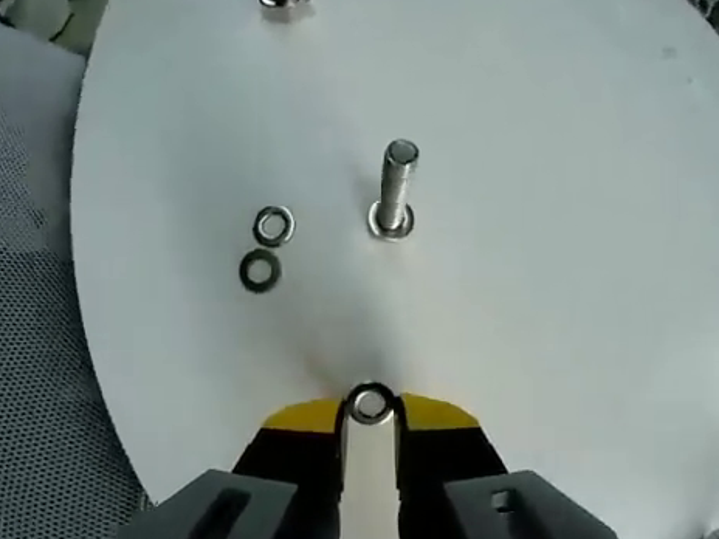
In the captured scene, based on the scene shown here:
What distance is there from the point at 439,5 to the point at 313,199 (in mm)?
182

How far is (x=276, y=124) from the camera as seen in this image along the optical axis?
0.156 m

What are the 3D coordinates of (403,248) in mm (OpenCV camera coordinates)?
(19, -9, 142)

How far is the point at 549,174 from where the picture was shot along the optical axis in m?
0.149

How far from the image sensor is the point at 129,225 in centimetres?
14.7

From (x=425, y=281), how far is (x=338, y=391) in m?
0.060

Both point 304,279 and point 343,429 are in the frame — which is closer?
point 343,429

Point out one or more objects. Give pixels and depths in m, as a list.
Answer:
- slim threaded stud (395,188): 0.099 m
- smooth white table (581,192): 0.147 m

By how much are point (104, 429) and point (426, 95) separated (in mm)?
265

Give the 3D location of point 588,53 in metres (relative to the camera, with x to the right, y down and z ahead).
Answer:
(0.187, -0.171, 0.172)

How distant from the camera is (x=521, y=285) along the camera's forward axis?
13.8 centimetres

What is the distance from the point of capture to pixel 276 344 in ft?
0.444

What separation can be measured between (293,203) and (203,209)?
47mm

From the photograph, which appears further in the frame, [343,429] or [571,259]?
[571,259]

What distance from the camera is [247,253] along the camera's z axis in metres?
0.143

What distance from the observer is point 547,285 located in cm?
13.8

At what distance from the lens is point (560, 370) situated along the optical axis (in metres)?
0.130

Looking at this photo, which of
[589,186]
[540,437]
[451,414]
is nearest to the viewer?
[451,414]
